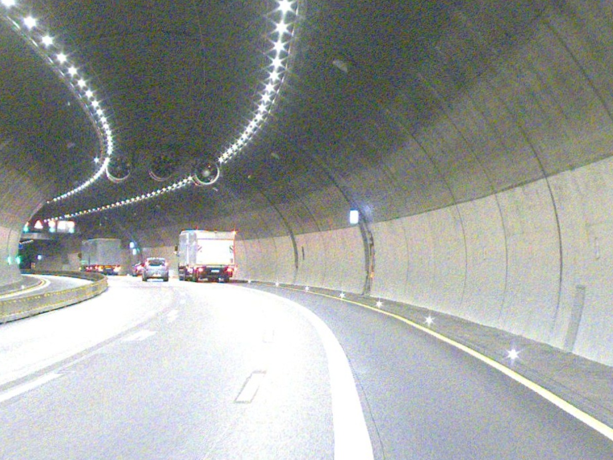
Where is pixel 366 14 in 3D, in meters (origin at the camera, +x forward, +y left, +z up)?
(48.76, -1.28, 4.55)

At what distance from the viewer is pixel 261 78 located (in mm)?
80003

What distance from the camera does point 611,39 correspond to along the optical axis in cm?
2816

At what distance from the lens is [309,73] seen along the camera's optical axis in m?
68.1

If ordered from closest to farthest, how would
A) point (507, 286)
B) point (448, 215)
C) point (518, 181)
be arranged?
point (518, 181) < point (507, 286) < point (448, 215)

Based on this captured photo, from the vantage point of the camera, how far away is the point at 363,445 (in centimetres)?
1926

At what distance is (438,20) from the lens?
4168 cm

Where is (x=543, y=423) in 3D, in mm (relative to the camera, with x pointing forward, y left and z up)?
(22146, -2307, -1870)

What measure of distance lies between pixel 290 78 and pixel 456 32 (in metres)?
34.8

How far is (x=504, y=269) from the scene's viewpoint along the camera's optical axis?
2189 inches

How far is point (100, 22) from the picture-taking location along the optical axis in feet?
207

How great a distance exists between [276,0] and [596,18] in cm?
2701

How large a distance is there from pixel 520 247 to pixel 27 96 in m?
26.7

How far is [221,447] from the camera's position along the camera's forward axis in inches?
748

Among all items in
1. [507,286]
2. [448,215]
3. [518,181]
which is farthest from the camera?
[448,215]

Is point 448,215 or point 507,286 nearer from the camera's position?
point 507,286

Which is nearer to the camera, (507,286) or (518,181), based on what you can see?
(518,181)

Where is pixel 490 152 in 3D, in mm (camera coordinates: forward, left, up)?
(51103, -4115, 1723)

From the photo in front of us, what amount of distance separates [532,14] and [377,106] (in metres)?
34.5

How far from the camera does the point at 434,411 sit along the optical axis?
78.6ft

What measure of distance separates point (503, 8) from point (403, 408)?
11447mm

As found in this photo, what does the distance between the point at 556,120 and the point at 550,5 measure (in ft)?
24.2
